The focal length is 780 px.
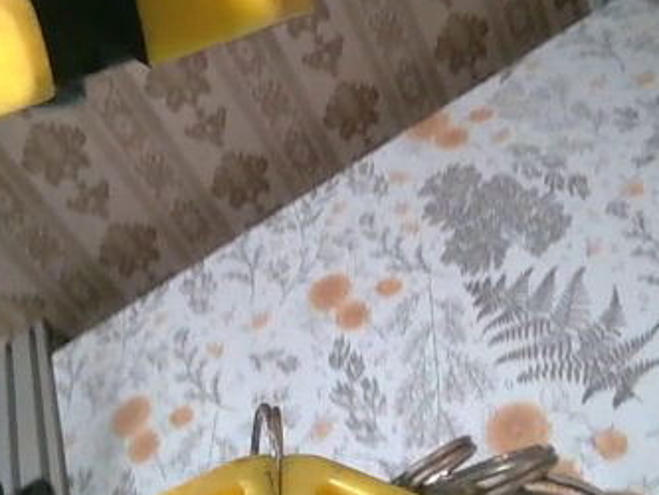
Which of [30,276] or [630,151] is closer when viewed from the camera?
[630,151]

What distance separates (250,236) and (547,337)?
0.330 m

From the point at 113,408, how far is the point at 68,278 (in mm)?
190

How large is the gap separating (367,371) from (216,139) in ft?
1.046

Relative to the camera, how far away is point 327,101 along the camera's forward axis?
2.699ft

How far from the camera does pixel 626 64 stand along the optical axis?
73.4cm

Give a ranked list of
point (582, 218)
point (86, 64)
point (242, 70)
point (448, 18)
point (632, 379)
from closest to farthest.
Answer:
point (86, 64), point (632, 379), point (582, 218), point (242, 70), point (448, 18)

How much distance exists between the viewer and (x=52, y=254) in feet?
2.592

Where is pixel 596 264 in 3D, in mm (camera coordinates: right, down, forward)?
(195, 12, 586)

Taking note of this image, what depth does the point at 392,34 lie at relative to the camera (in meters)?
0.811

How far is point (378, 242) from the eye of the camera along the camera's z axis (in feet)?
2.295

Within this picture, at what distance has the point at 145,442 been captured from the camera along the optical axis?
0.641 metres

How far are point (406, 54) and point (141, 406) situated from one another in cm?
45.4

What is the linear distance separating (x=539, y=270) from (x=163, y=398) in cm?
33.0

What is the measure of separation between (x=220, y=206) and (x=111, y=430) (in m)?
0.275

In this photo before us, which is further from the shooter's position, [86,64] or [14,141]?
[14,141]

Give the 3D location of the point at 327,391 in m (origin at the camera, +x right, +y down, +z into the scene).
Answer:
(-0.003, 0.110, 0.604)

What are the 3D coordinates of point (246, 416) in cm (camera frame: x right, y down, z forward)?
(-6.7, 13.3, 61.7)

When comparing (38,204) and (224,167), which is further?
(224,167)

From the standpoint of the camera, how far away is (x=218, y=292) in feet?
2.424

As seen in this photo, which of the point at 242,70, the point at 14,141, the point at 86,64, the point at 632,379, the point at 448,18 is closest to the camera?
the point at 86,64

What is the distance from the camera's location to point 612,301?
559mm

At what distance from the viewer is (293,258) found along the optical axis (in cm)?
73.1
